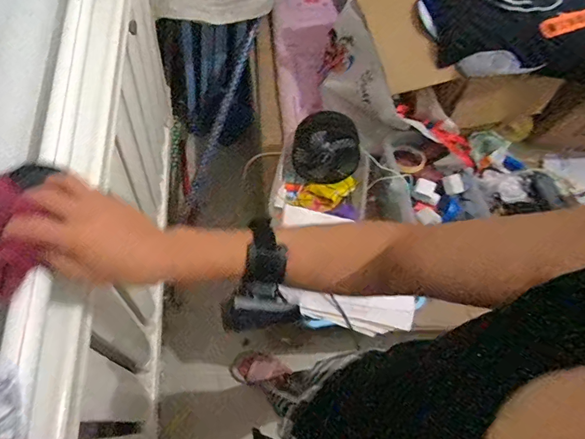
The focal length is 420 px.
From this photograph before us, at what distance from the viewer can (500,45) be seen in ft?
3.040

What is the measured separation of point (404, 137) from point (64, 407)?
88.7cm

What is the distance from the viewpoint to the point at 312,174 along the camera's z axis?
40.31 inches

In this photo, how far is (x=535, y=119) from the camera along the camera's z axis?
123.5cm

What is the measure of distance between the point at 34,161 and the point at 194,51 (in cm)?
110.8

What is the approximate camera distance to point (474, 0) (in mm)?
935

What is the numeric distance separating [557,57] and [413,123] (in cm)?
30.6

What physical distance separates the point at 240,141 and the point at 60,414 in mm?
988

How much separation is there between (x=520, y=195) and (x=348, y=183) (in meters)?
0.475

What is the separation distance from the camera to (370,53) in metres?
0.995

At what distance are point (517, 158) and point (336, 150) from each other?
0.606 metres

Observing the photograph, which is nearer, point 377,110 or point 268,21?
point 377,110

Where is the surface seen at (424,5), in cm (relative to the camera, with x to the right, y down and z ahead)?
(30.3, -50.1, 99.0)

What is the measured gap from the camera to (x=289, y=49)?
4.117 ft

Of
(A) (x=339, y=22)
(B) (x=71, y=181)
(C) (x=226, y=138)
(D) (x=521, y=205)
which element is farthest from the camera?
(C) (x=226, y=138)

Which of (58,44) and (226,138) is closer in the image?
(58,44)

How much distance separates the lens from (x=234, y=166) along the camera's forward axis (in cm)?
125.7

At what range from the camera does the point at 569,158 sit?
4.283 feet

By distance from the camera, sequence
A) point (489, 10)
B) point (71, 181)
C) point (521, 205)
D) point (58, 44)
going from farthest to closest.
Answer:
1. point (521, 205)
2. point (489, 10)
3. point (58, 44)
4. point (71, 181)

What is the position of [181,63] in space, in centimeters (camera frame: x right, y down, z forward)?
(-38.8, -54.7, 138.6)

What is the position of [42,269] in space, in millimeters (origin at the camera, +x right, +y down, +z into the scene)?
(-230, 45, 361)

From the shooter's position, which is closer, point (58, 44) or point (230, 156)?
point (58, 44)

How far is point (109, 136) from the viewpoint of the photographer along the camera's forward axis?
525mm
